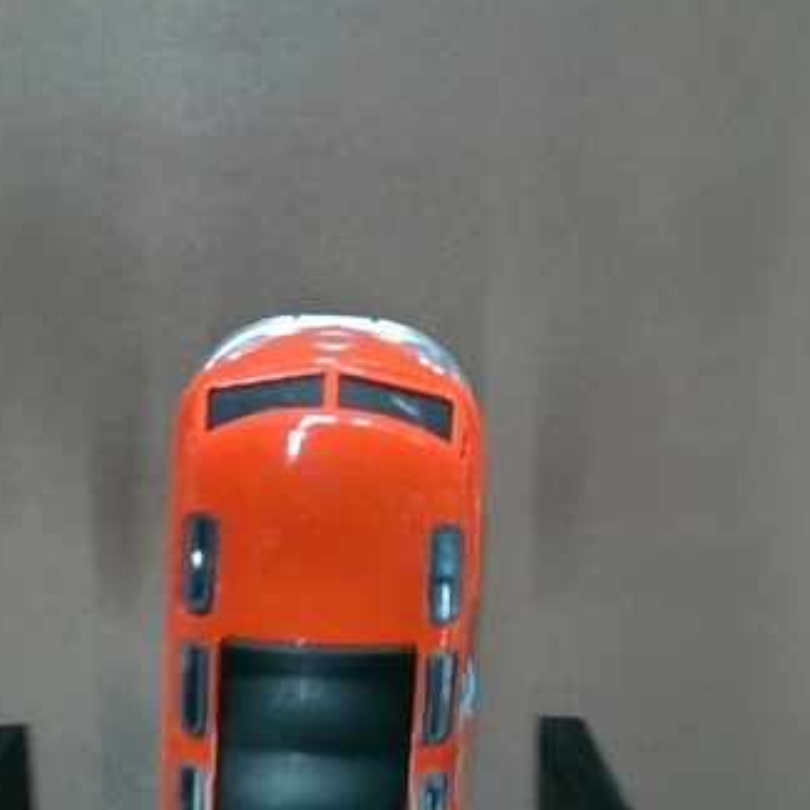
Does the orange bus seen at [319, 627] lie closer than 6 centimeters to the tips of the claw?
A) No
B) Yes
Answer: B
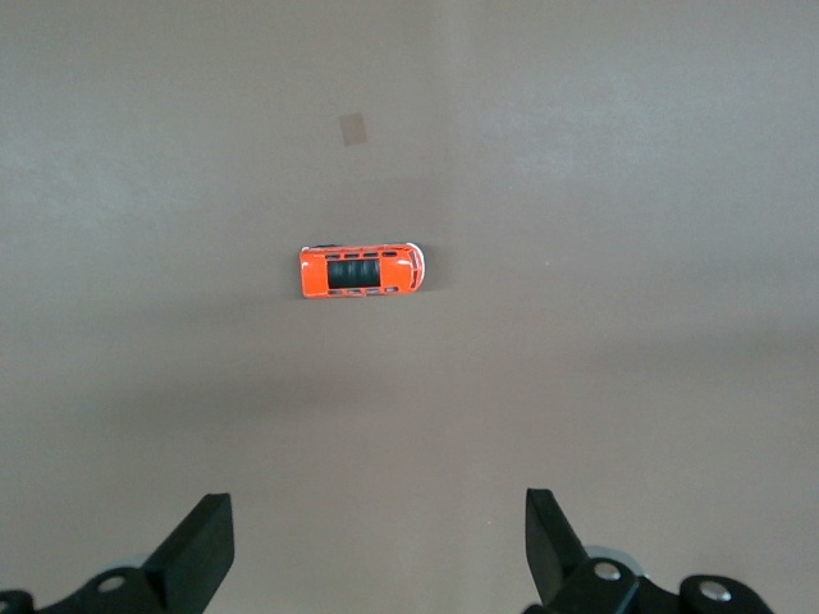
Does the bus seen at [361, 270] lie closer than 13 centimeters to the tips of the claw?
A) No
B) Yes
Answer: A
